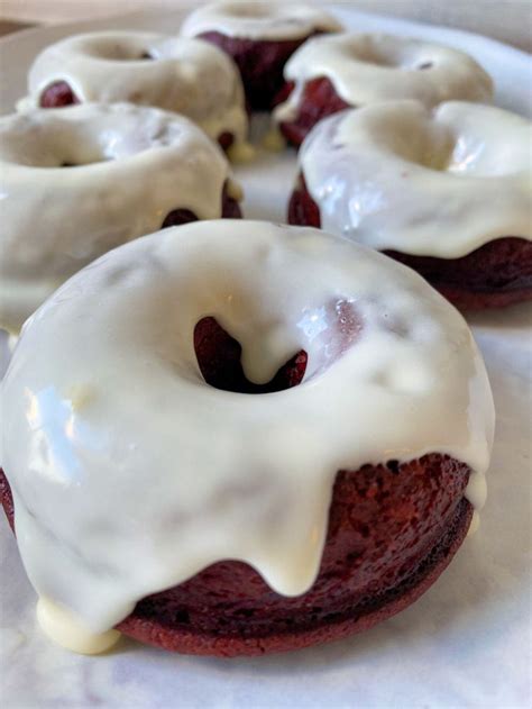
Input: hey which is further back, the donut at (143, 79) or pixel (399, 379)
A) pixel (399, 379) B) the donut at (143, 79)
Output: B
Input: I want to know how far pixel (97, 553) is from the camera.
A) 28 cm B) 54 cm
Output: A
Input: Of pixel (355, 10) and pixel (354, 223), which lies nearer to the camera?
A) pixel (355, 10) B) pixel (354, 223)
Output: B
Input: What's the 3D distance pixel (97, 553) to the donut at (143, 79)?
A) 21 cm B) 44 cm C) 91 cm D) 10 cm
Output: A
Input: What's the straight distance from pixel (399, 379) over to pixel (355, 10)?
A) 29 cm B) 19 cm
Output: A
